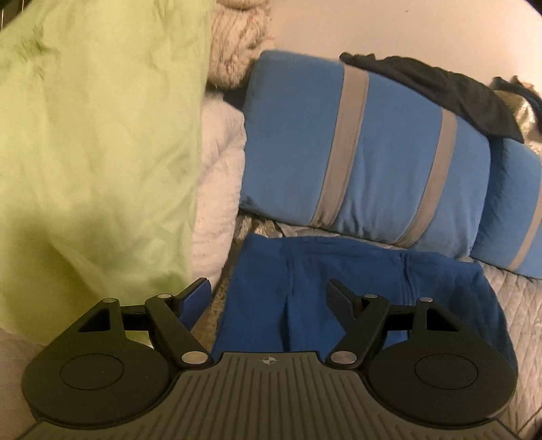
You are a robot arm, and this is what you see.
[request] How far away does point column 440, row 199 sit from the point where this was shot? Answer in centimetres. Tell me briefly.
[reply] It's roughly 39.9 cm from the lens.
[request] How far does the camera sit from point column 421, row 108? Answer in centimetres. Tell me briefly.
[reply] Its depth is about 36.1 cm.
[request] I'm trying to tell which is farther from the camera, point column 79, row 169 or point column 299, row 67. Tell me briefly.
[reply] Point column 299, row 67 lies farther out.
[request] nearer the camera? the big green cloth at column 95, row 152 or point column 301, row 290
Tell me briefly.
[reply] The big green cloth at column 95, row 152 is closer to the camera.
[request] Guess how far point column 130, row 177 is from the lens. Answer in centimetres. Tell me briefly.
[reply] Estimated at 13.5 cm.
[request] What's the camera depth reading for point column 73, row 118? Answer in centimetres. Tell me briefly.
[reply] It's about 10.4 cm away.
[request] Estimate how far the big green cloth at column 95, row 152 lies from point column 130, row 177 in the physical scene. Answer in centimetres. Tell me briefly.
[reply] Estimated: 2.9 cm.
